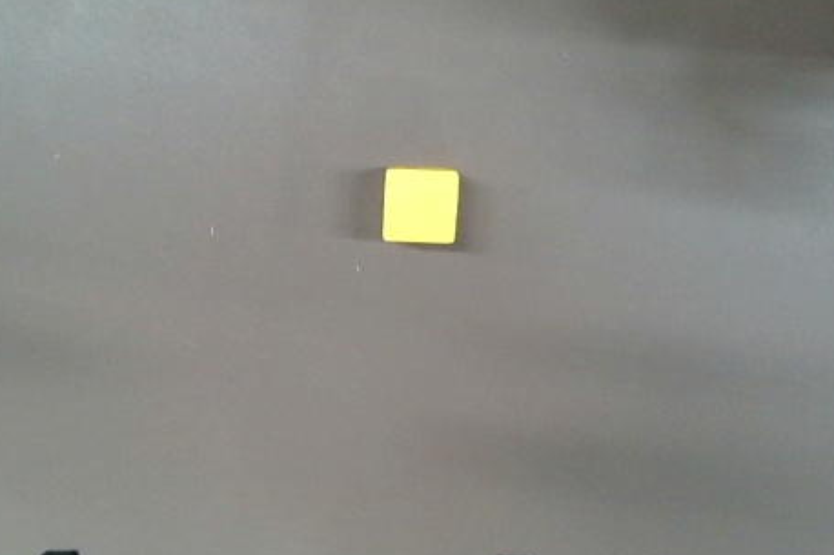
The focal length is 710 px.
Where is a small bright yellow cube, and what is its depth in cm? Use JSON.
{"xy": [419, 213], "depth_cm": 48.3}
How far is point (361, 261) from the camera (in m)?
0.541
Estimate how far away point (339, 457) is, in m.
0.582
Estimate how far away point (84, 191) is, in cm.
54.2
